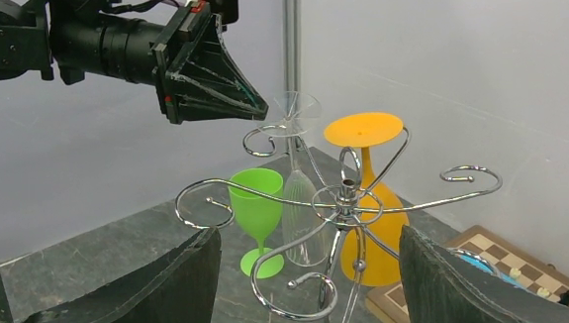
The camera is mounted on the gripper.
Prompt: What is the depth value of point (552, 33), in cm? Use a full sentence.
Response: From the lens, point (552, 33) is about 57.9 centimetres away.

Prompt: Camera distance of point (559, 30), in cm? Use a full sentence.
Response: Relative to the camera, point (559, 30) sits at a depth of 57.0 centimetres.

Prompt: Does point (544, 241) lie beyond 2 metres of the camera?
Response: no

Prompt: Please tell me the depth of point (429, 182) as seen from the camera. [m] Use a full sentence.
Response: In camera coordinates, point (429, 182) has a depth of 0.832 metres.

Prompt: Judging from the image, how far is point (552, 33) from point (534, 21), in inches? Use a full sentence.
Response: Point (552, 33) and point (534, 21) are 1.2 inches apart.

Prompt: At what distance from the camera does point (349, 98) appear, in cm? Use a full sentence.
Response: In camera coordinates, point (349, 98) has a depth of 94.4 centimetres.

